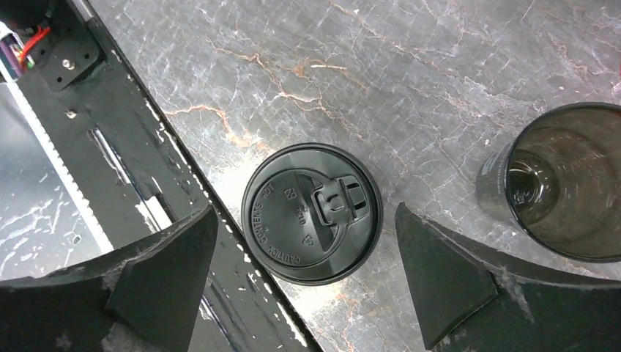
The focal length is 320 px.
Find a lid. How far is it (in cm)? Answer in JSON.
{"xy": [311, 204], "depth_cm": 19.2}
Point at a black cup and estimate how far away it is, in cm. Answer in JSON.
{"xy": [548, 181], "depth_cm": 25.7}
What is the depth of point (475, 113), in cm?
27.5
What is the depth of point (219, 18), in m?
0.32
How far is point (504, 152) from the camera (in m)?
0.20
